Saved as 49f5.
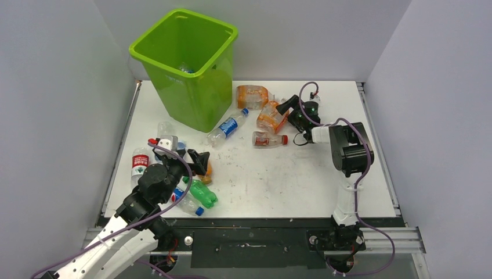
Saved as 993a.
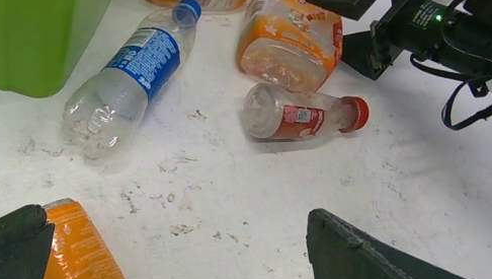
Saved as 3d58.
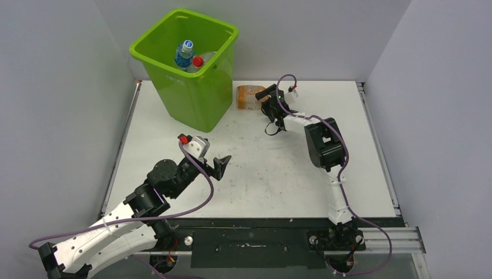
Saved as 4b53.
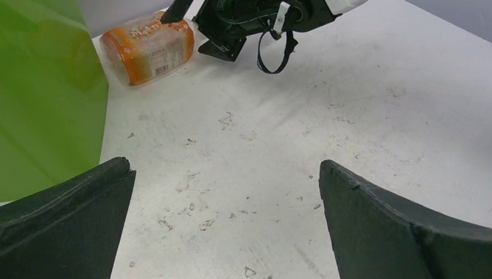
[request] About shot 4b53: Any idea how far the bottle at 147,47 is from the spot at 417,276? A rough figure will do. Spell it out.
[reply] Fifty-three centimetres
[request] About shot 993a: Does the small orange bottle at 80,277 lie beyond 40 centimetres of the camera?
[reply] No
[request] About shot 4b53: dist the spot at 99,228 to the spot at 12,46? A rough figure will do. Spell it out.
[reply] Twenty-four centimetres
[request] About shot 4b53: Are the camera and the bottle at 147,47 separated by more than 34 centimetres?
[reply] Yes
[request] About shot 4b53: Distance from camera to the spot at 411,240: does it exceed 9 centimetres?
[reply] No
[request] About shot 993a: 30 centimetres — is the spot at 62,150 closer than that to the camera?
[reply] No
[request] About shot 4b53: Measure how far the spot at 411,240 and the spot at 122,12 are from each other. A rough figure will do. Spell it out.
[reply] Seventy-two centimetres
